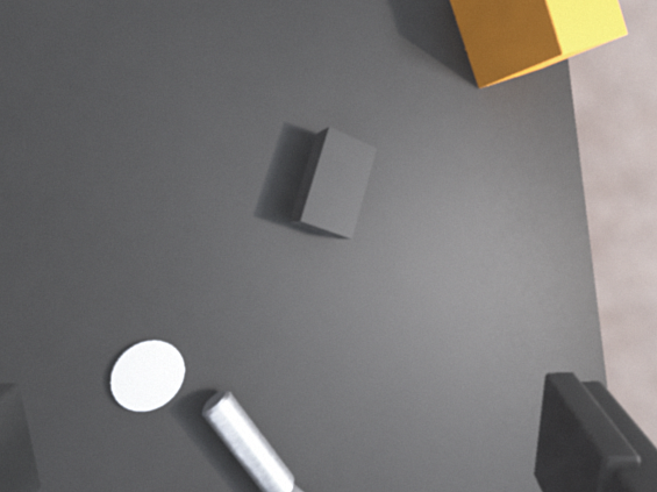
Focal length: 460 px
The drill bit — how much sideways and how much up or down to line up? (in mm)
24 to the left and 67 down

Point (495,30) — how much sideways and how much up or down to line up? (in mm)
90 to the right and 89 up

The cube @ (537,6) — how much sideways and how much up or down to line up? (in mm)
101 to the right and 98 up

Point (487,93) — how much sideways and how much up or down to line up? (in mm)
94 to the right and 57 up

